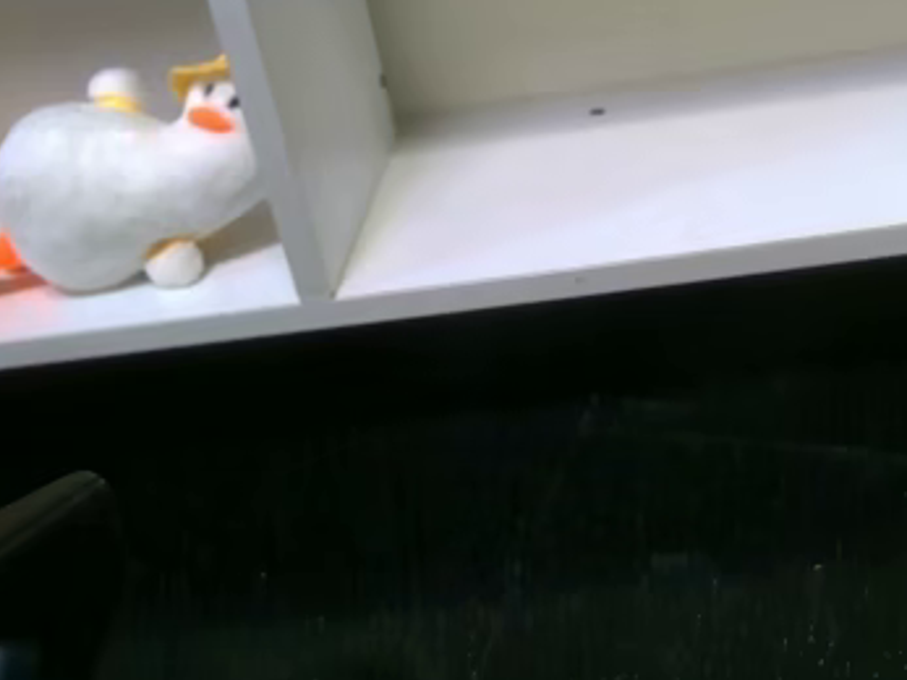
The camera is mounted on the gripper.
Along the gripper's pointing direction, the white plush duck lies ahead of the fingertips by twenty-two centimetres.
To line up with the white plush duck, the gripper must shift left.
